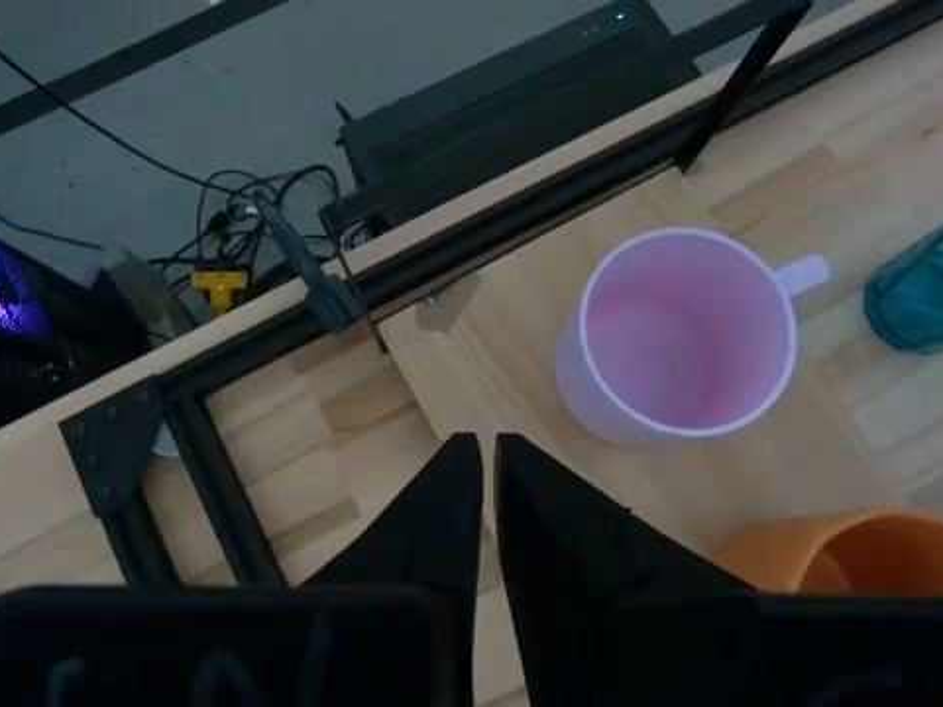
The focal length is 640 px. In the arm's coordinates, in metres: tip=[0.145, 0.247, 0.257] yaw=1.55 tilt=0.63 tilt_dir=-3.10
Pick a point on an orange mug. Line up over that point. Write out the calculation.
Orange mug: pixel (875, 556)
Where the gripper would land: (476, 522)
Offset right in the picture ≈ 0.175 m
Offset up in the picture ≈ -0.019 m
Picture right, in the arm's axes = (cos(yaw), sin(yaw)) = (cos(1.55), sin(1.55)) = (0.021, 1.000)
Picture up, in the arm's axes = (-sin(yaw), cos(yaw)) = (-1.000, 0.021)
Move = offset right × picture right + offset up × picture up = 0.175 × (0.021, 1.000) + (-0.019) × (-1.000, 0.021) = (0.023, 0.175) m
New position = tip + move = (0.145, 0.247) + (0.023, 0.175) = (0.168, 0.422) m
Length of the move = √(0.023² + 0.175²) = 0.177 m
Lined up before the move (within 0.02 m)? 0.177 ≥ 0.02, so no
